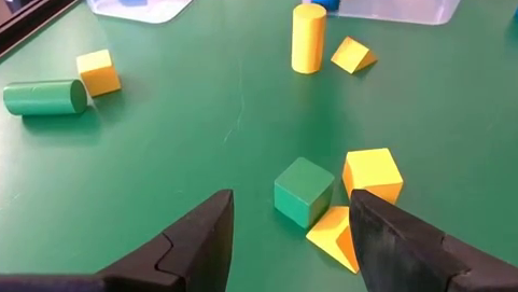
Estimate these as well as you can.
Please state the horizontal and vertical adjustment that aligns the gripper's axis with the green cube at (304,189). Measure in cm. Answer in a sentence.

The in-plane displacement from the gripper axis to the green cube at (304,189) amounts to 1.5 centimetres to the right and 4.6 centimetres down.

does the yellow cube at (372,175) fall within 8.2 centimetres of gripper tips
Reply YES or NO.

NO

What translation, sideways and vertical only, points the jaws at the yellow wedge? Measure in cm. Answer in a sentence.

Shift it 3.4 centimetres to the right and 7.1 centimetres down.

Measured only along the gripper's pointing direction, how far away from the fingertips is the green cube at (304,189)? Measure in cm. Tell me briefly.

Estimated 10.5 centimetres.

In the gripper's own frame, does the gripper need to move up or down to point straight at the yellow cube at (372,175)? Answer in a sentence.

In the end effector's frame, the vertical direction toward the yellow cube at (372,175) is down.

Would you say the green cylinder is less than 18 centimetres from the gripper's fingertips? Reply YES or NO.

NO

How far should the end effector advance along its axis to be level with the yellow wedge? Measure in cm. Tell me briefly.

8.5 centimetres more.

